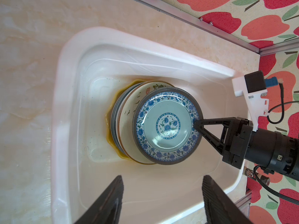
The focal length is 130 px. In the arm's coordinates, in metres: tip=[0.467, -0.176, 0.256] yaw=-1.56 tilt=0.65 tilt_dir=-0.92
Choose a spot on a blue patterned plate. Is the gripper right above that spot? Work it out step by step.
Blue patterned plate: at (167, 125)
Going straight down, the gripper lands at: (117, 130)
Error right in the picture ≈ 0.084 m
Error up in the picture ≈ 0.007 m
Picture right, in the arm's axes = (cos(yaw), sin(yaw)) = (cos(-1.56), sin(-1.56)) = (0.011, -1.000)
Picture up, in the arm's axes = (-sin(yaw), cos(yaw)) = (1.000, 0.011)
Move = error right × picture right + error up × picture up = 0.084 × (0.011, -1.000) + 0.007 × (1.000, 0.011) = (0.008, -0.084) m
New position = tip + move = (0.467, -0.176) + (0.008, -0.084) = (0.475, -0.260) m
Distance to move = √(0.008² + (-0.084)²) = 0.084 m
Lined up (within 0.02 m)? 0.084 ≥ 0.02, so no
